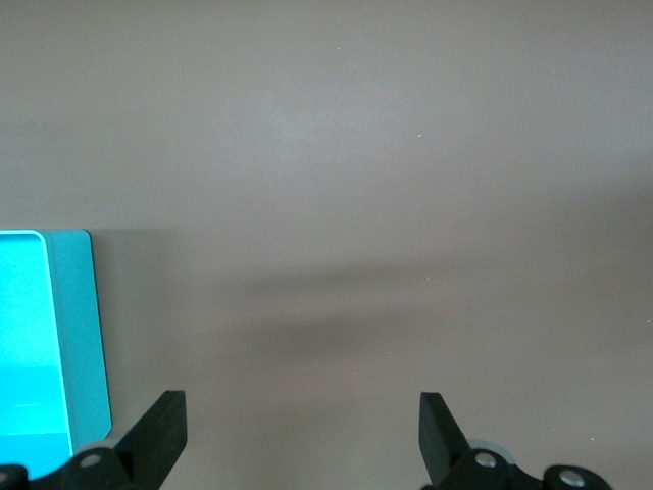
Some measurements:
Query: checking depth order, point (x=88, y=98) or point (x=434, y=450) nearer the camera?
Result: Point (x=434, y=450)
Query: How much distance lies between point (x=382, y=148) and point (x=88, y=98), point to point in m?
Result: Around 0.388 m
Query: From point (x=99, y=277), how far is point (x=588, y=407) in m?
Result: Around 0.739 m
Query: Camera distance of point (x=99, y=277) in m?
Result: Around 0.546 m
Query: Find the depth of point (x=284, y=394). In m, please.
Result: Around 0.579 m
